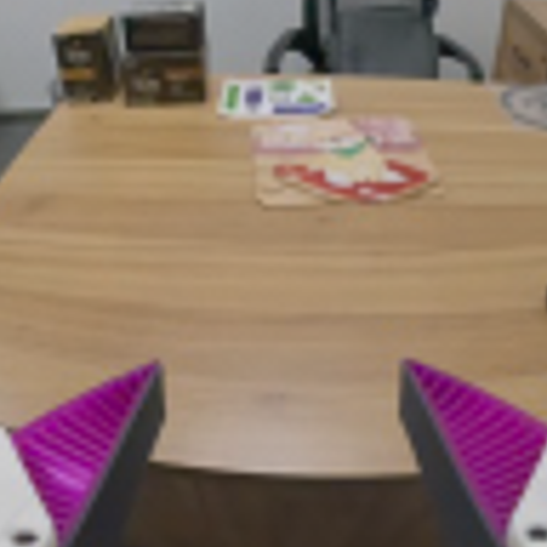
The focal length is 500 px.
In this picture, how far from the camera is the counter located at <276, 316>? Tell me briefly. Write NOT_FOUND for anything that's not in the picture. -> Roughly 525 millimetres.
